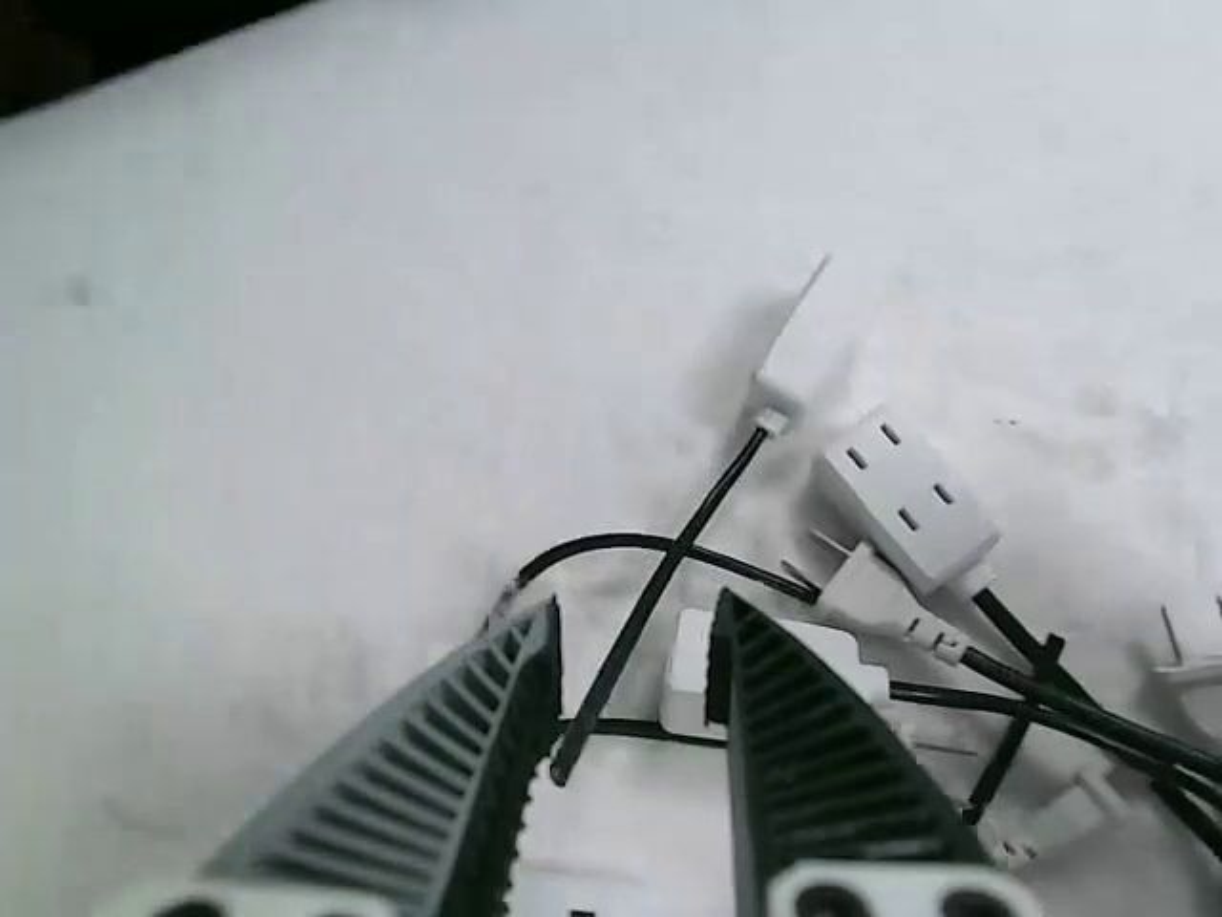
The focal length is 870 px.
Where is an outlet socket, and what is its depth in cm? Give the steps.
Pixel: (907, 501)
Edges: (846, 434), (967, 572)
Size in the image = √((967 - 846)² + (572 - 434)²) = 184 px
Real size ≈ 4.4 cm
Distance from the camera = focal length × real size / size in the image = 870 × 4.4 / 184 = 20.8 cm
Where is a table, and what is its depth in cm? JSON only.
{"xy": [289, 289], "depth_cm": 26.8}
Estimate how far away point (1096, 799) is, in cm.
20.8
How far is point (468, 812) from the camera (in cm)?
8.7
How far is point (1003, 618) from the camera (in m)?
0.214
